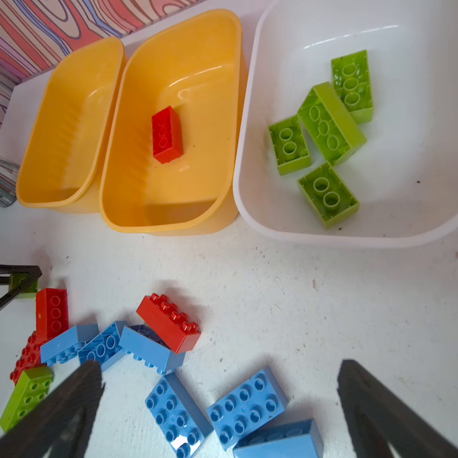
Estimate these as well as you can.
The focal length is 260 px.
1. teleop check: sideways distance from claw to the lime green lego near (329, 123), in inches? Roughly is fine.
Right: 4 in
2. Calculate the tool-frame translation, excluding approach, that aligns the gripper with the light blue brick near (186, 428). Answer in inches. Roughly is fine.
Left: 1 in and down: 7 in
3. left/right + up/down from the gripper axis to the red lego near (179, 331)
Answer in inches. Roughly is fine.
Left: 1 in and down: 4 in
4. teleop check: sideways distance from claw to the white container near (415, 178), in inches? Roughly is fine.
Right: 7 in
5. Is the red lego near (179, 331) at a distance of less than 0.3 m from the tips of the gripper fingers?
Yes
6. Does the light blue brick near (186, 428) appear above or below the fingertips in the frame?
Below
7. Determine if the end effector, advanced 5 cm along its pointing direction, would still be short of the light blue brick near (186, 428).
Yes
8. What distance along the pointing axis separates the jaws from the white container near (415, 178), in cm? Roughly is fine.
15 cm
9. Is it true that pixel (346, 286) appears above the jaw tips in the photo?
Yes
